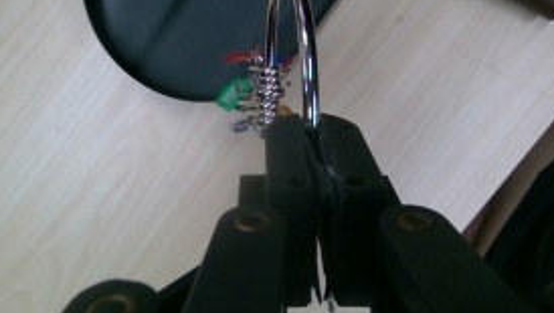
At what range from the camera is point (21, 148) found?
12.26 inches

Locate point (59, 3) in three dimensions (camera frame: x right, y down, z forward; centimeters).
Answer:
(-15.0, -10.6, 29.1)

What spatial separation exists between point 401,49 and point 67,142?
25.4 centimetres

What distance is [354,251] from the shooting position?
0.274 feet

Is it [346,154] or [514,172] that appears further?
[514,172]

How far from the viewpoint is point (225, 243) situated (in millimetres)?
67

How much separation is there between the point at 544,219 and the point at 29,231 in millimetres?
441

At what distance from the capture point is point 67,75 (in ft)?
0.994

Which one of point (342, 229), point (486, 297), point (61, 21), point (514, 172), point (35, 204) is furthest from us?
point (514, 172)

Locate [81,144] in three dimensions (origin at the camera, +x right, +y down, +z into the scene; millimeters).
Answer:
(-142, -9, 315)

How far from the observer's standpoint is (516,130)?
0.348 metres

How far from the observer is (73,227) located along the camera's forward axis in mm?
329

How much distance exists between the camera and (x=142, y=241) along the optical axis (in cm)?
33.7

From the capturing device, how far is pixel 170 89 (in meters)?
0.312

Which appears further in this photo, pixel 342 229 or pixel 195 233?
pixel 195 233

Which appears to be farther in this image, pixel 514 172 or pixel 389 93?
pixel 514 172

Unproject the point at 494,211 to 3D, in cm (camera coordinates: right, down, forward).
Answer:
(20.5, 5.1, 42.3)

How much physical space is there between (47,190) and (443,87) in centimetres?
30.6

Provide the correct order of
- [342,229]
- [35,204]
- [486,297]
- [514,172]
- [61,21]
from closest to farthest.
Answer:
[486,297]
[342,229]
[61,21]
[35,204]
[514,172]

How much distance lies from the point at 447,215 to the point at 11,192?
0.335 m

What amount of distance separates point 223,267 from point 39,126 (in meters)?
0.298

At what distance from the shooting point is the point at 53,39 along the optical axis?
296mm

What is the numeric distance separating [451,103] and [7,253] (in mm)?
355
